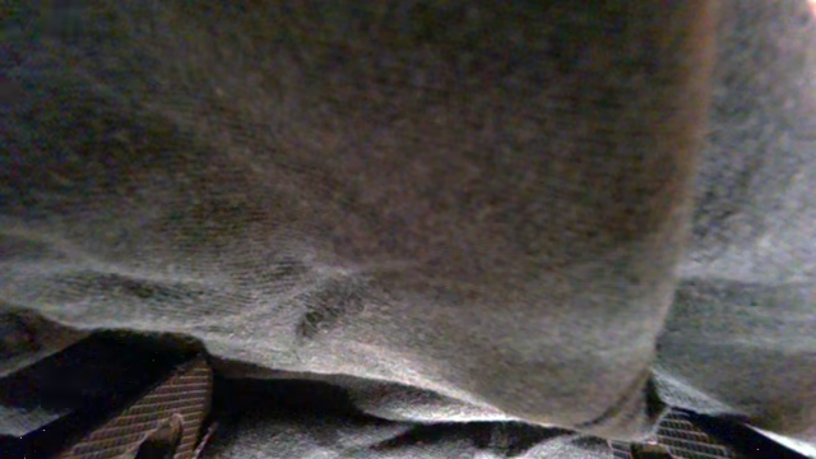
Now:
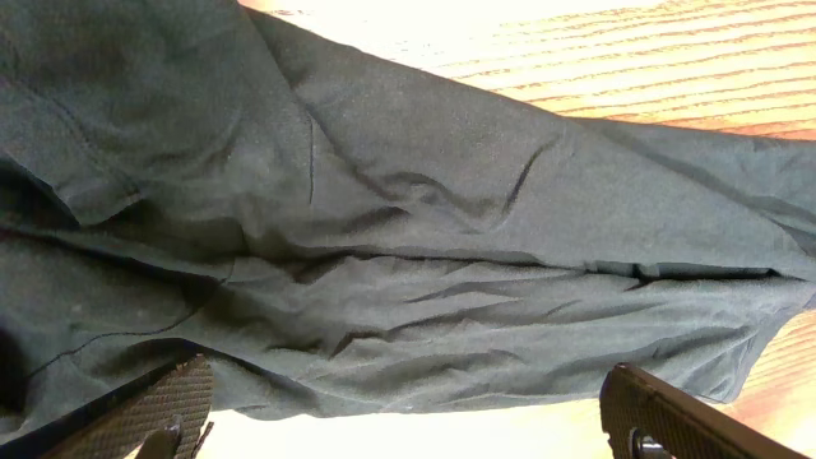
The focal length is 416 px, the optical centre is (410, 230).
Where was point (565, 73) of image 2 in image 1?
out of view
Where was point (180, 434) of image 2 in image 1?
on the gripper
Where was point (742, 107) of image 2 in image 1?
out of view
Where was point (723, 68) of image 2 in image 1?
out of view
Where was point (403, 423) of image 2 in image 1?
out of view
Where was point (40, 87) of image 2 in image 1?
out of view
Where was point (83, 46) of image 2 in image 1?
out of view
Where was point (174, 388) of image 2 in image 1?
on the gripper
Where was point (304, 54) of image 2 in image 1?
out of view
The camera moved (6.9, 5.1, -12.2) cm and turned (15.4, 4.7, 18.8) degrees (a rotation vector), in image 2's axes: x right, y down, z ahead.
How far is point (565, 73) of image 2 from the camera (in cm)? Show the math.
Same point in image 1: out of view, so can't triangulate
Depth by eye: about 22.2 cm
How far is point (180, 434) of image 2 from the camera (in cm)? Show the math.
Same point in image 1: it moves with the camera, so can't triangulate
Depth by eye: about 8.4 cm
